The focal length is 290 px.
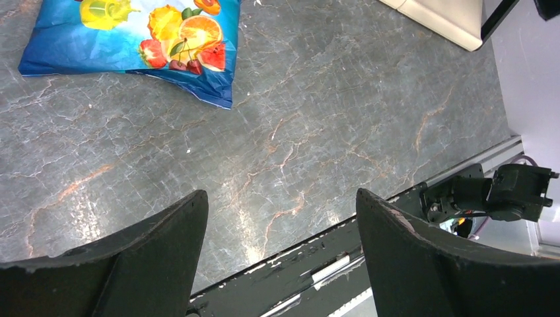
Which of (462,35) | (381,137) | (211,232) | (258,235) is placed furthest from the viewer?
(462,35)

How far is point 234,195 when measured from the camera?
1.166ft

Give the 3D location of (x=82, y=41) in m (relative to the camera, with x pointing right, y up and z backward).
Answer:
(-0.182, 0.107, -0.255)

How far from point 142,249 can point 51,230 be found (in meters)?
0.266

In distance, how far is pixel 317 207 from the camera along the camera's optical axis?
41.2 centimetres

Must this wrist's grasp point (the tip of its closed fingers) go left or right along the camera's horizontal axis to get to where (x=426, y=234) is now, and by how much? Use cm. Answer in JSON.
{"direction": "right", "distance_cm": 4.5}

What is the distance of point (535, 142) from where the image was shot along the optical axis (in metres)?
0.684

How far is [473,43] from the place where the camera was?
0.581 meters

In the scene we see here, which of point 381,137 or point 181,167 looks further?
point 381,137

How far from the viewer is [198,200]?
0.131 metres

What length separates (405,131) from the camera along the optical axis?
506 millimetres

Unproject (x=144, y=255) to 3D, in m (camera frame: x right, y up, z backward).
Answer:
(-0.040, -0.027, -0.081)

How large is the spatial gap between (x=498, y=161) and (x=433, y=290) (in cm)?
73.5

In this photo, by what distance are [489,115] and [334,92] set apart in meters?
0.441

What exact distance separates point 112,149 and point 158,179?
55mm

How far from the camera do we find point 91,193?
0.936ft

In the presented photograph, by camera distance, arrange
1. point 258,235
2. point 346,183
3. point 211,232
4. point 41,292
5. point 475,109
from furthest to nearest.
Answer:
point 475,109 → point 346,183 → point 258,235 → point 211,232 → point 41,292

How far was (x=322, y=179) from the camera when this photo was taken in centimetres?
41.9

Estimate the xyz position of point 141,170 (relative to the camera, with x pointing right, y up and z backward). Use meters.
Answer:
(-0.154, -0.012, -0.307)

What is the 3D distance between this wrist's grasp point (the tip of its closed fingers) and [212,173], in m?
0.212

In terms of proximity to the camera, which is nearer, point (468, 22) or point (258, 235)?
point (258, 235)

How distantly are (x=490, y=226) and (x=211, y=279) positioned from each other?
611 millimetres

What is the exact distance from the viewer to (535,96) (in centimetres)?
65.2

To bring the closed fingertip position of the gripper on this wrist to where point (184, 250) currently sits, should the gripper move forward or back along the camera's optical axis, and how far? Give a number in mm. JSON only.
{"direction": "back", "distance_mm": 36}

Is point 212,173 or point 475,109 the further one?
point 475,109

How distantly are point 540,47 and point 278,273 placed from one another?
0.735 meters

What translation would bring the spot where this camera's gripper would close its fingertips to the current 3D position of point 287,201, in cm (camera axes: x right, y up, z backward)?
(0.6, -3.8, -24.1)
